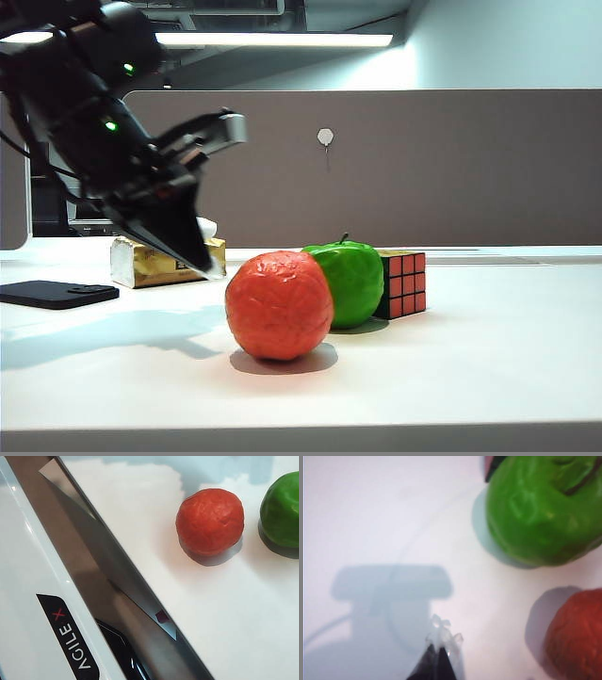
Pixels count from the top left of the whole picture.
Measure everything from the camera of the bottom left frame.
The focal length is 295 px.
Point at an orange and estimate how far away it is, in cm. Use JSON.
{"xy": [210, 521], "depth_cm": 29.6}
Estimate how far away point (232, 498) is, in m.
0.302
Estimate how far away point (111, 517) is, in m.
0.399
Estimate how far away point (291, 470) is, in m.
0.390
